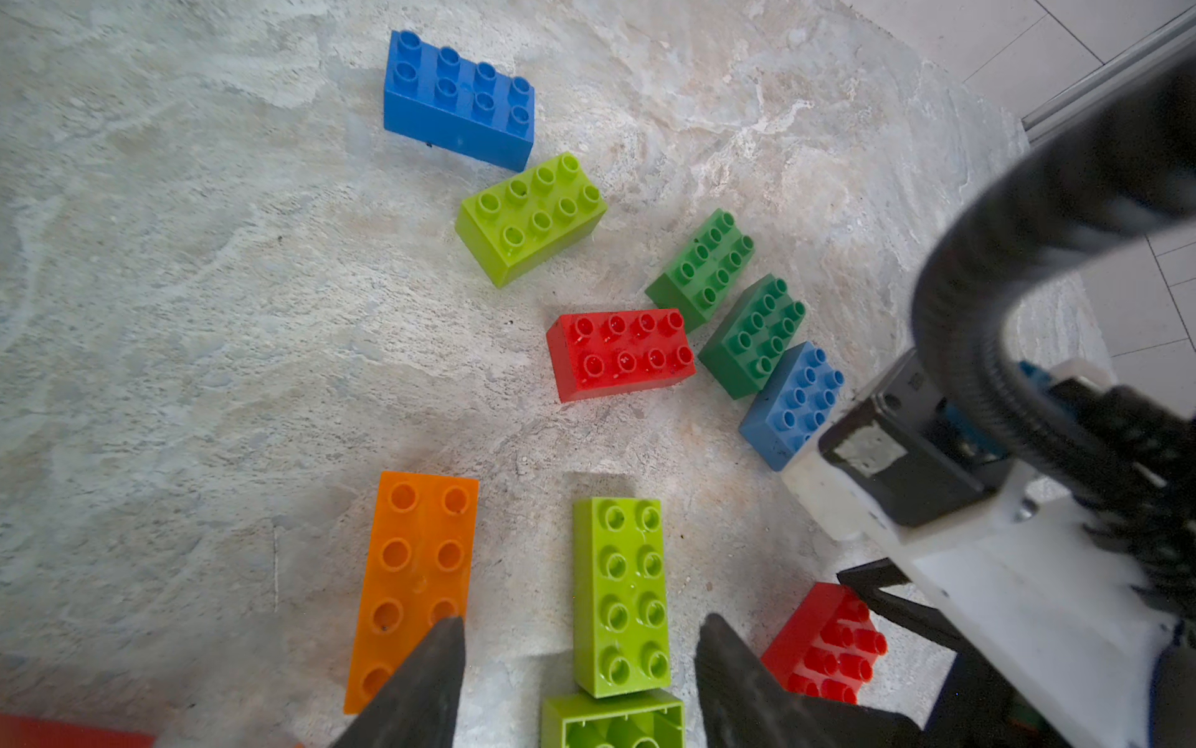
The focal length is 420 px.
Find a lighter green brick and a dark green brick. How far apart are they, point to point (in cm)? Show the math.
Lighter green brick: at (537, 211), depth ≈ 17.4 cm
Dark green brick: at (749, 341), depth ≈ 20.6 cm
Offset across the image ≈ 11.2 cm
Depth offset = 20.6 − 17.4 = 3.2 cm
Straight-line distance = √(offset across the image² + depth offset²) = √(11.2² + 3.2²) = 11.6 cm
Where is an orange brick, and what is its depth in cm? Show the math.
Location: (425, 512)
Edges: (363, 589), (466, 605)
Size in the image = √((466 − 363)² + (605 − 589)²) = 104 px
True size ≈ 3.0 cm
Distance = focal length × true size ÷ size in the image = 420 × 3.0 ÷ 104 = 12.1 cm
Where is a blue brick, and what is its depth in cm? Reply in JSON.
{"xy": [455, 105], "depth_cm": 17.6}
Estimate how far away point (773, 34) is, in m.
0.340
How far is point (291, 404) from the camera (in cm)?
14.1
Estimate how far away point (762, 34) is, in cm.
33.3
